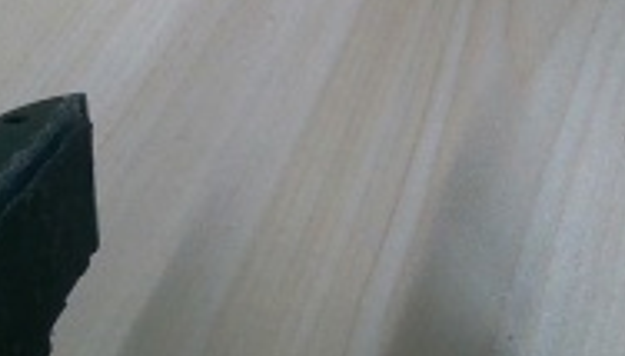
> the depth at pixel <387, 241> (mm)? Answer in JSON.
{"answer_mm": 135}
> please estimate depth for pixel <556, 18>
Report lengths in mm. Answer in JSON.
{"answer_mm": 160}
> How far is pixel <300, 287> from where the picture was taken (mm)? Answer in JSON.
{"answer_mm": 130}
> Which is at less depth: pixel <101, 324> or pixel <84, 164>? Answer in JSON.
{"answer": "pixel <84, 164>"}
> Depth to pixel <370, 68>, please. Report lengths in mm. Answer in JSON.
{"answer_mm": 148}
> Tell me the distance from the camera to pixel <327, 121>. Report lengths in mm. Answer in JSON.
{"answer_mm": 143}
